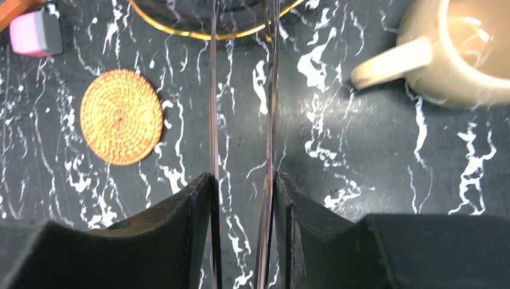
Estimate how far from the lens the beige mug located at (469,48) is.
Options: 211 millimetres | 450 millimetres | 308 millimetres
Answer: 211 millimetres
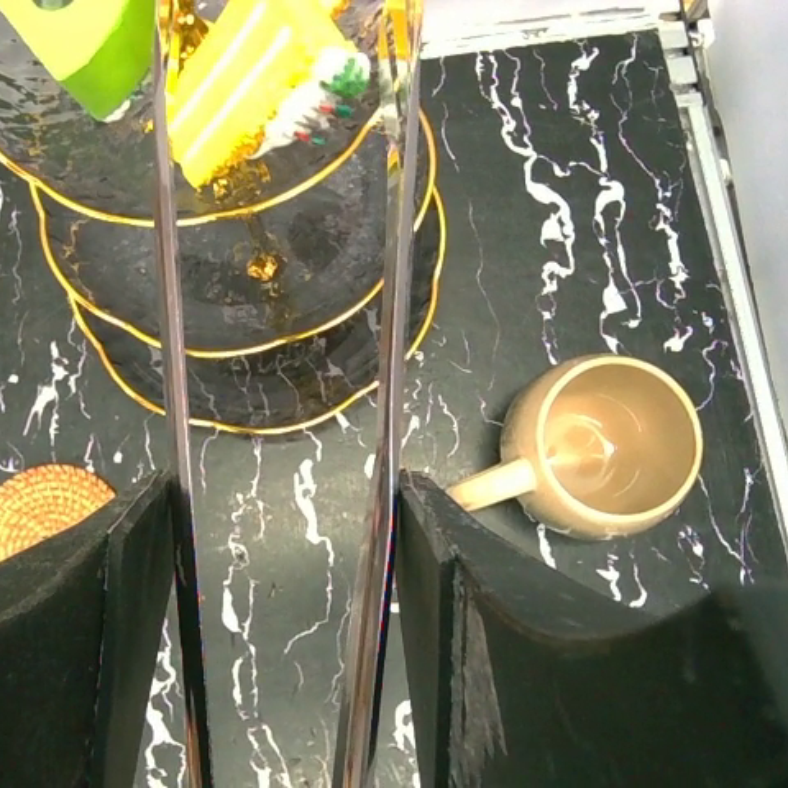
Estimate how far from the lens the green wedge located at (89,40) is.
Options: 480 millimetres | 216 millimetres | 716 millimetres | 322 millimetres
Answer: 216 millimetres
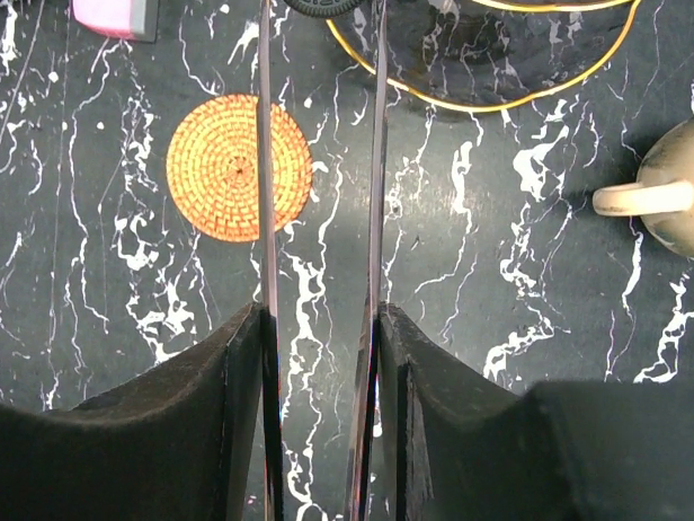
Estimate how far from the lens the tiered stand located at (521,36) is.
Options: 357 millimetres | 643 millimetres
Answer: 357 millimetres
